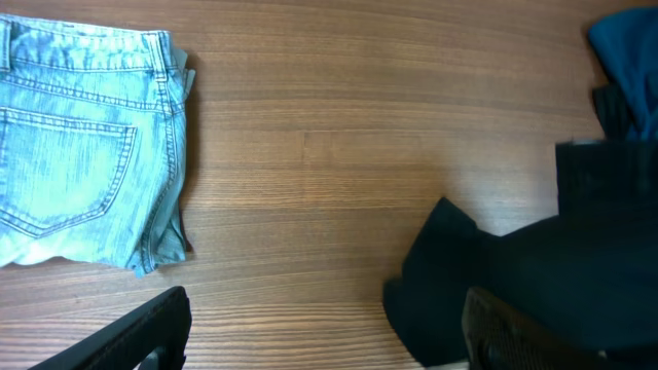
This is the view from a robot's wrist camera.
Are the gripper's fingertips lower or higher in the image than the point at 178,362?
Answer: higher
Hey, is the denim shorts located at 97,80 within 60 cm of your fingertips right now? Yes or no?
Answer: yes
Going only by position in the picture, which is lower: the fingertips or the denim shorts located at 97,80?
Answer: the fingertips
